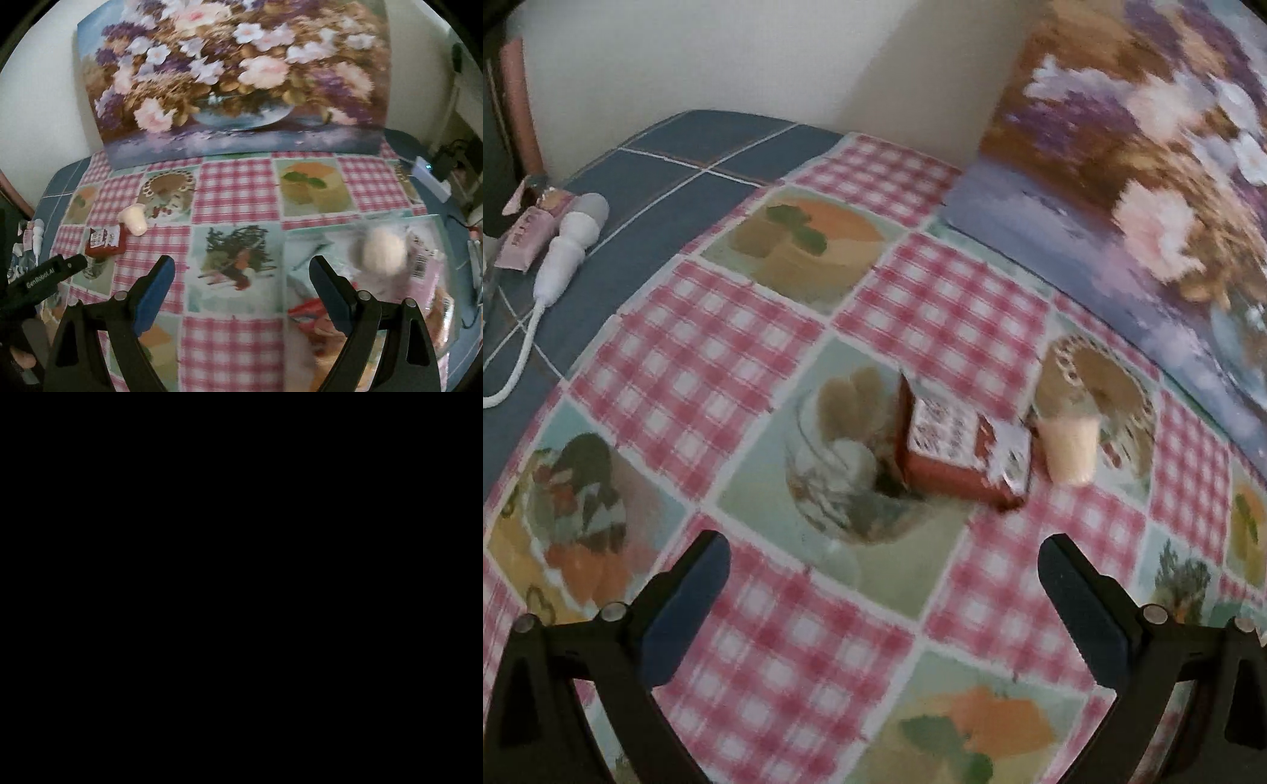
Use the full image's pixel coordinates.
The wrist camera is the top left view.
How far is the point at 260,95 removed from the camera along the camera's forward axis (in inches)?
10.18

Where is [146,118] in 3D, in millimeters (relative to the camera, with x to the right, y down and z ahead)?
(-176, -166, 285)

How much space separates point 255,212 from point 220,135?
155 millimetres

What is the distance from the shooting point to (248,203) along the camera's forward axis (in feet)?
0.88

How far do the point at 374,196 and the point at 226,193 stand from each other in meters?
0.25

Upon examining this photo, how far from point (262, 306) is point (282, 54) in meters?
0.35

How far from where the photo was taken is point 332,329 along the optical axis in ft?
0.42

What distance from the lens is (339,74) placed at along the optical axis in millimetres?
215

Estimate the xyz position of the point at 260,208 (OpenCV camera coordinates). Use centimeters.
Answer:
(2.8, 0.3, 26.2)

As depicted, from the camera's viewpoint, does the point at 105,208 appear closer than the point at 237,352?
No

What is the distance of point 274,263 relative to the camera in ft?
0.71

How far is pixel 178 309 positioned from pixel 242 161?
0.838 ft

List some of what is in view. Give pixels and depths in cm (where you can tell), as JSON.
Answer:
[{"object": "small red snack box", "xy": [103, 242], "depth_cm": 22.9}, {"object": "white power strip", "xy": [430, 180]}, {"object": "large flower painting", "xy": [239, 82], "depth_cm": 24.5}, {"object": "cream jelly cup", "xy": [133, 221], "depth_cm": 24.1}, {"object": "round white bun", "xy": [385, 255], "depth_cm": 15.9}, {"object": "pale green tray", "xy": [311, 238], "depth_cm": 21.3}]

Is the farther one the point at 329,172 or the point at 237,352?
the point at 329,172

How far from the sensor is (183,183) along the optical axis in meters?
0.31

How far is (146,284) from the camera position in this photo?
0.08 metres

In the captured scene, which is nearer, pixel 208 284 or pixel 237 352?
pixel 237 352

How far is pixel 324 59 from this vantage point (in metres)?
0.20
